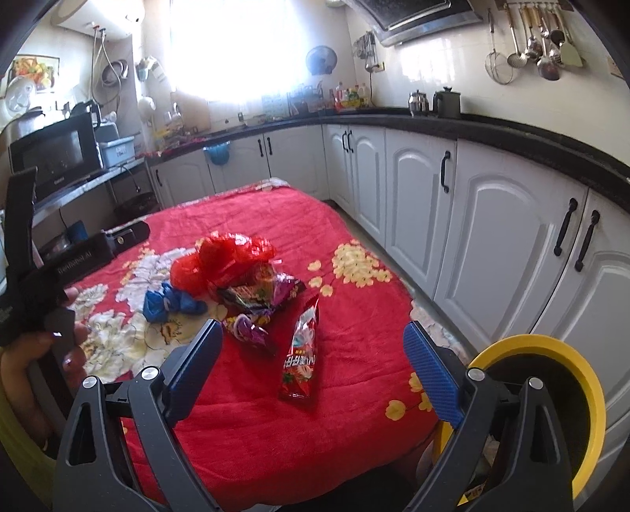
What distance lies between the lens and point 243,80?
1637mm

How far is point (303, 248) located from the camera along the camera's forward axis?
1.195ft

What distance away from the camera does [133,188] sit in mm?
1358

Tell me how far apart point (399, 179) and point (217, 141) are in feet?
3.997

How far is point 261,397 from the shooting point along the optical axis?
0.179m

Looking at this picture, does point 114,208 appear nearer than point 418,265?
No

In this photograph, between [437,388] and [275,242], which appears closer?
[437,388]

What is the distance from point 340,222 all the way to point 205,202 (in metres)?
0.440

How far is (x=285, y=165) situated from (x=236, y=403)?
165.6 cm

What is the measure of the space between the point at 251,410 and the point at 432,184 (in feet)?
2.543

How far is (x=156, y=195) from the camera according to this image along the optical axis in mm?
1443

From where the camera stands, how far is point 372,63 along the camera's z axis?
1.478m

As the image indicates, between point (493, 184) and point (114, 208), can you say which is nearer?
point (493, 184)

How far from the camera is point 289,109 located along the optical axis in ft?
6.094

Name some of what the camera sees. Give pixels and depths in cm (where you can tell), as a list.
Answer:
- knotted blue bag (169,303): 26.5 cm
- crumpled red plastic bag (221,260): 28.7 cm
- red flowered tablecloth (347,307): 25.5 cm
- red snack packet (301,358): 19.1 cm
- yellow bin (575,413)
- purple wrapper (252,331): 19.2 cm

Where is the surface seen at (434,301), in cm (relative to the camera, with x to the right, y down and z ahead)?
(46.5, 16.3, 83.7)

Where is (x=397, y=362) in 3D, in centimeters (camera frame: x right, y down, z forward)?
(7.4, 9.1, 19.0)

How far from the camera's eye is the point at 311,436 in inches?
5.80
